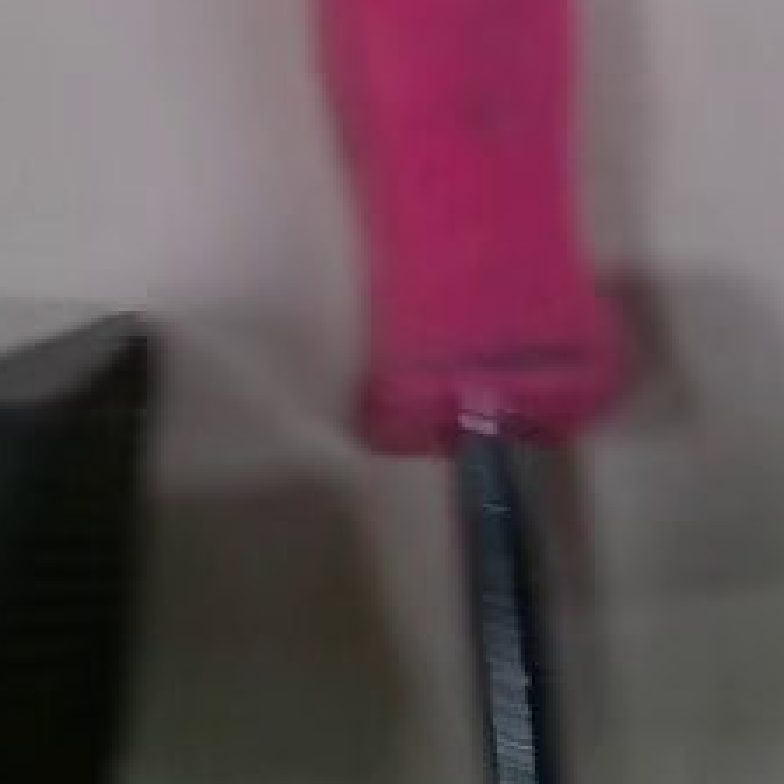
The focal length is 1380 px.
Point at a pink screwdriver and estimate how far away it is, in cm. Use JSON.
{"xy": [446, 12], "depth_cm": 9.6}
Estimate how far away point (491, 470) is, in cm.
9.1
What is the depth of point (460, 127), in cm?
9.4
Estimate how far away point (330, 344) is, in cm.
10.2
